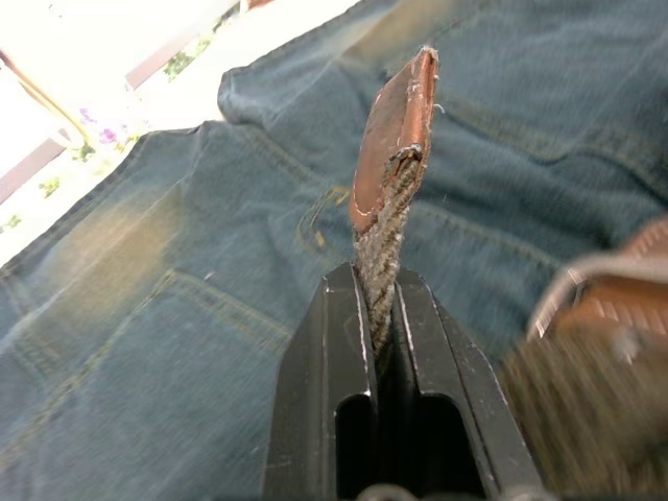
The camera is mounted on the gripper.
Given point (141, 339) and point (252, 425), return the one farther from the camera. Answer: point (141, 339)
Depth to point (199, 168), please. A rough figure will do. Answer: 29 cm
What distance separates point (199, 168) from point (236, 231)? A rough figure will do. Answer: 9 cm
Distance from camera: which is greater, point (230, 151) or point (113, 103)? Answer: point (113, 103)
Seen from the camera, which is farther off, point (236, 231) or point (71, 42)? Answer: point (71, 42)
